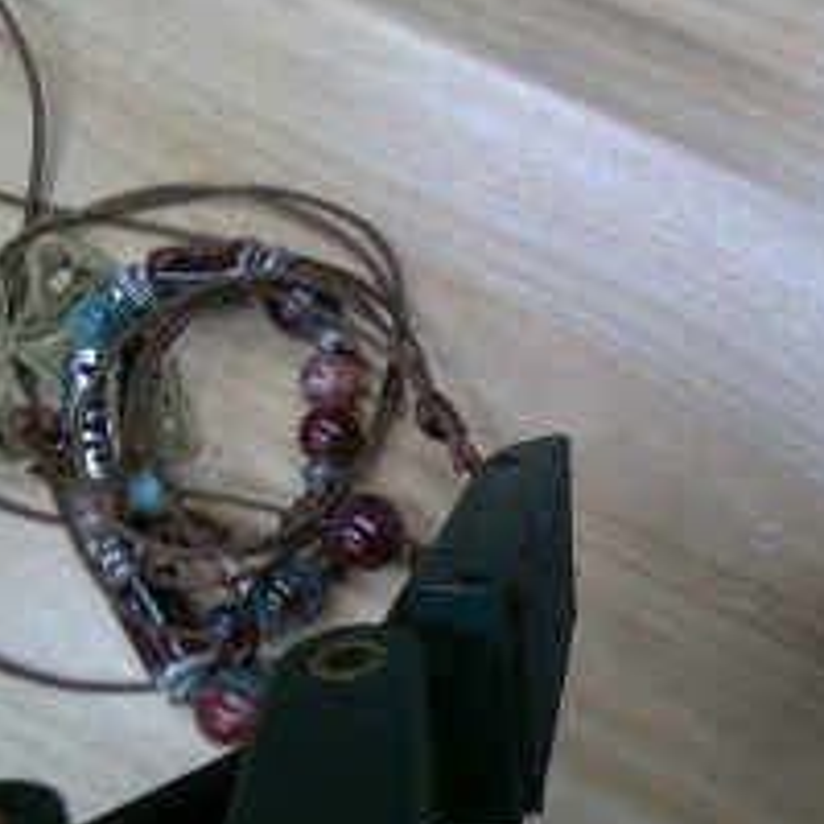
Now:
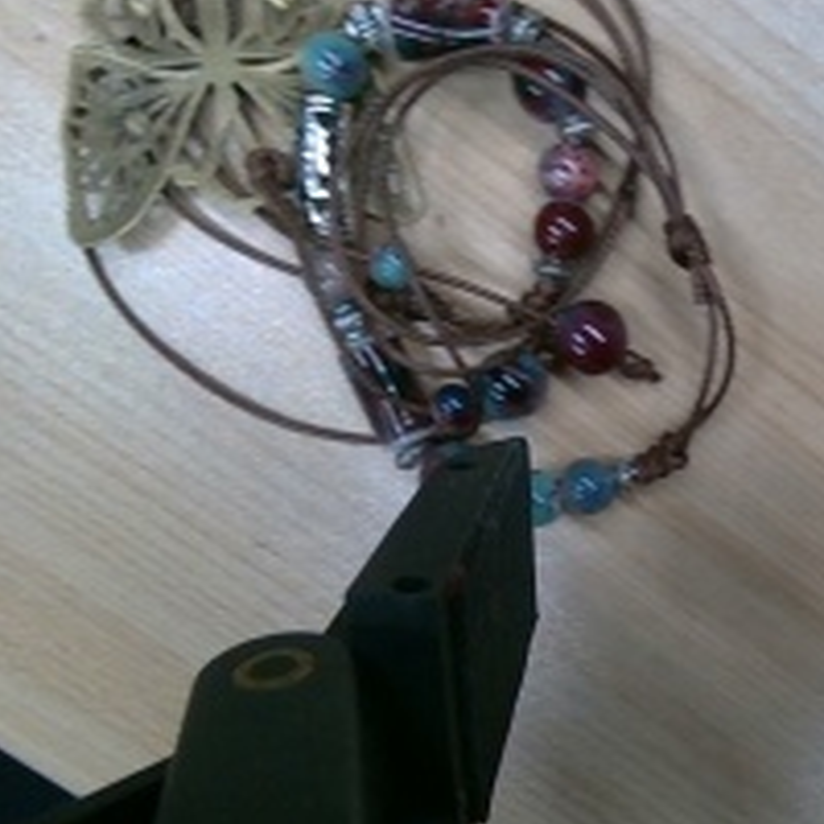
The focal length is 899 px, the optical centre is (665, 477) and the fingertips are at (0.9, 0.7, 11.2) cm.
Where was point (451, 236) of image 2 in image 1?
[229, 465]
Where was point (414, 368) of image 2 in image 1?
[184, 589]
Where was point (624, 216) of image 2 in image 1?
[389, 415]
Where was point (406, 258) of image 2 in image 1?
[164, 479]
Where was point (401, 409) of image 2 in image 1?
[169, 638]
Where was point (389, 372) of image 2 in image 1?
[155, 600]
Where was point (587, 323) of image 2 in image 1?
[356, 515]
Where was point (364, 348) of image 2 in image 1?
[128, 578]
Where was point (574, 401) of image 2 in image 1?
[356, 602]
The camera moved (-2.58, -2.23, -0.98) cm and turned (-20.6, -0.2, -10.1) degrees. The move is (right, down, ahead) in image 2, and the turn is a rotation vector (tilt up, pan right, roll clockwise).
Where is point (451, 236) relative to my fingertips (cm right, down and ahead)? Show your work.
In image 1: (229, 465)
Lens distortion: small
Corrected for the turn = (229, 465) rotated by (20.6, 0.2, 10.1) degrees = (234, 41)
Shift in x = 234 - 451 = -217 px
Pixels from centre = 234 - 665 = -431 px
Depth = (focal length · move right - pixels from centre · move ahead) / shift = (899 · (-2.58) - (-431) · (-0.98)) / (-217) = (-2319.42 - 422.38) / (-217) = -2741.8 / (-217) = 12.6 cm
Right of the camera = (x - centre x) · depth / focal length = (451 - 665) · 12.6 / 899 = -3.0 cm
Down from the camera = (y - centre y) · depth / focal length = (236 - 477) · 12.6 / 899 = -3.4 cm
Offset = (right, down, depth) - fingertips = (-3.0, -3.4, 12.6) - (0.9, 0.7, 11.2) = (-3.9, -4.1, 1.4) cm
Would closing now pinch that exact spot? no
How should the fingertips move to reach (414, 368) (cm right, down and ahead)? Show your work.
In image 1: (184, 589)
Lens distortion: small
Corrected for the turn = (184, 589) rotated by (20.6, 0.2, 10.1) degrees = (187, 172)
Shift in x = 187 - 414 = -227 px
Pixels from centre = 187 - 665 = -478 px
Depth = (focal length · move right - pixels from centre · move ahead) / shift = (899 · (-2.58) - (-478) · (-0.98)) / (-227) = (-2319.42 - 468.44) / (-227) = -2787.86 / (-227) = 12.3 cm
Right of the camera = (x - centre x) · depth / focal length = (414 - 665) · 12.3 / 899 = -3.4 cm
Down from the camera = (y - centre y) · depth / focal length = (368 - 477) · 12.3 / 899 = -1.5 cm
Offset = (right, down, depth) - fingertips = (-3.4, -1.5, 12.3) - (0.9, 0.7, 11.2) = (-4.3, -2.2, 1.1) cm
Would closing now pinch that exact spot? no
